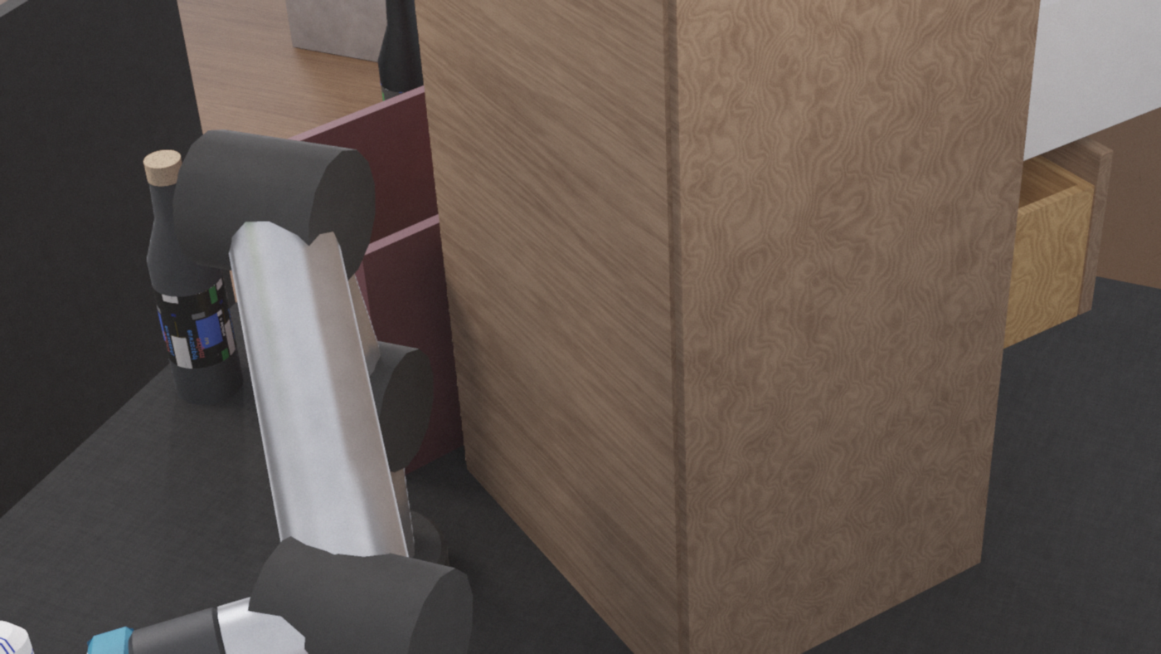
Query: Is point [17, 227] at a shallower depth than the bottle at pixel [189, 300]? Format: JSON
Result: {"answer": false}
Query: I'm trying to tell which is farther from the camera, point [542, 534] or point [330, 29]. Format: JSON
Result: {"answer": "point [330, 29]"}
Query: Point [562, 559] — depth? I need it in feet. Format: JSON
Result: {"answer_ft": 4.4}
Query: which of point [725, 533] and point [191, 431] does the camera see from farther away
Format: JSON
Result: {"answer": "point [191, 431]"}
